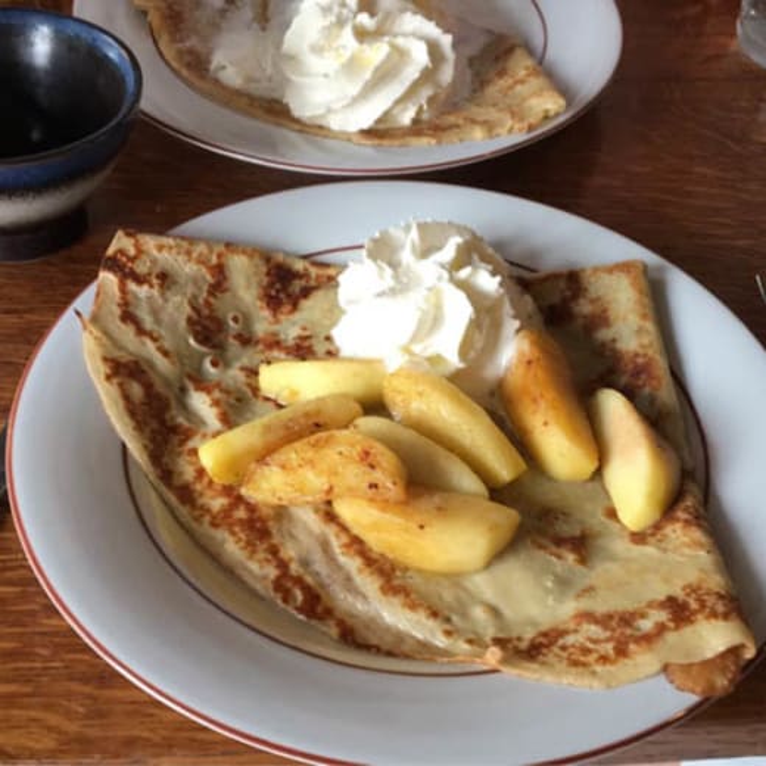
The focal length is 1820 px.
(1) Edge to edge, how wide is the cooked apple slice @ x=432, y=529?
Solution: 2.6 cm
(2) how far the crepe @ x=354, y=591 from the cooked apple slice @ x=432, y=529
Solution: 3.4 cm
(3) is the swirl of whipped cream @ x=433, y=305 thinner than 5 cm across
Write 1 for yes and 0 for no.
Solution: 0
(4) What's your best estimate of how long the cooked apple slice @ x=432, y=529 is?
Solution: 5.6 cm
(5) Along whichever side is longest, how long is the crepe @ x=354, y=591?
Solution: 25.1 cm
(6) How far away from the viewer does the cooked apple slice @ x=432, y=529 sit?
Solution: 58.5 cm
